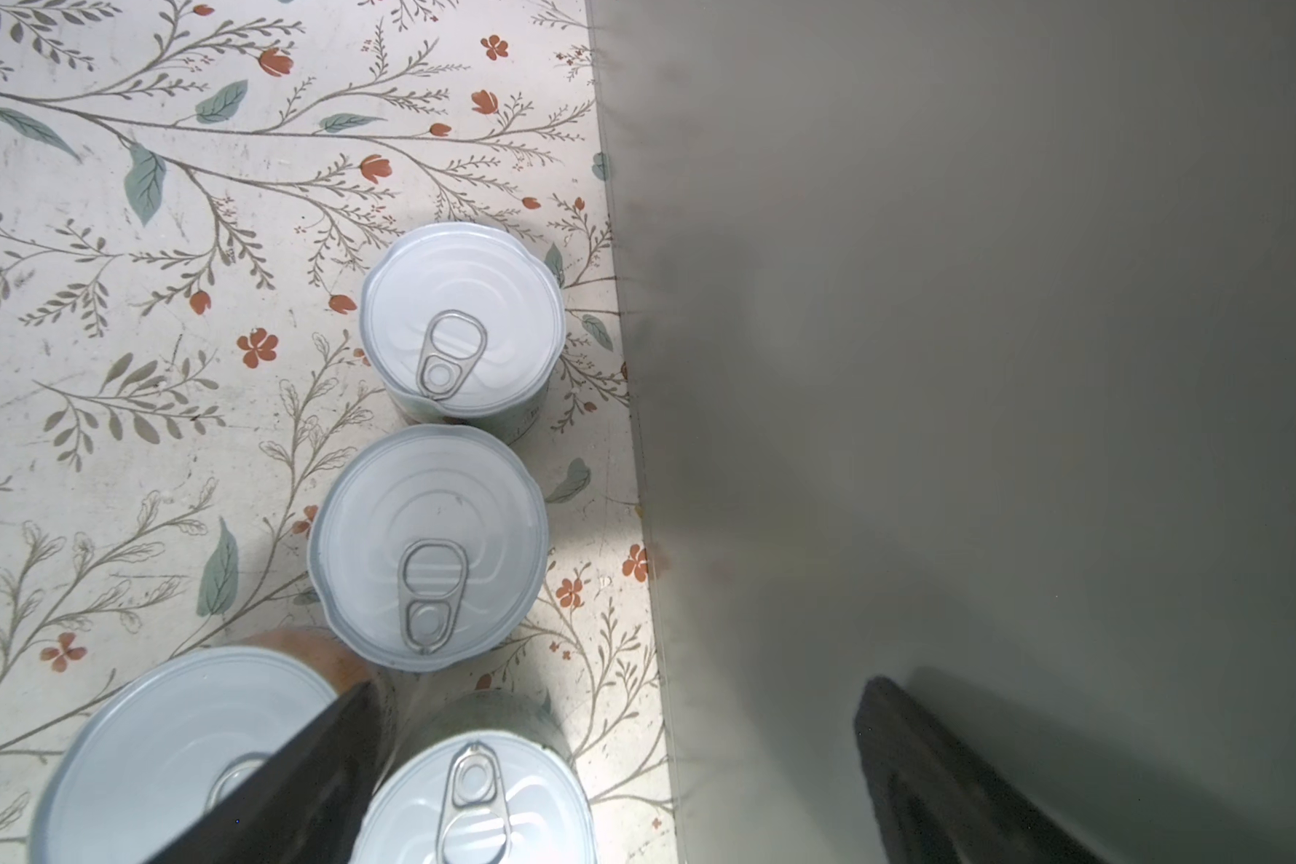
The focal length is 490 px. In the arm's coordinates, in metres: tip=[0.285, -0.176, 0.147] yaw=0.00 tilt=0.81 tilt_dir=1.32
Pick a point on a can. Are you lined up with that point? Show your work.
Can: pixel (461, 298)
Where the gripper would land if lowered vertically: (539, 647)
Offset right in the image ~ -0.041 m
Offset up in the image ~ 0.122 m
Image right, in the arm's axes = (cos(yaw), sin(yaw)) = (cos(0.00), sin(0.00)) = (1.000, 0.000)
Image up, in the arm's axes = (-sin(yaw), cos(yaw)) = (0.000, 1.000)
Move = offset right * image right + offset up * image up = -0.041 * (1.000, 0.000) + 0.122 * (0.000, 1.000) = (-0.041, 0.122) m
Goal = tip + move = (0.285, -0.176) + (-0.041, 0.122) = (0.244, -0.054) m
Length of the move = sqrt((-0.041)**2 + 0.122**2) = 0.129 m
Lined up (within 0.02 m)? 0.129 >= 0.02, so no
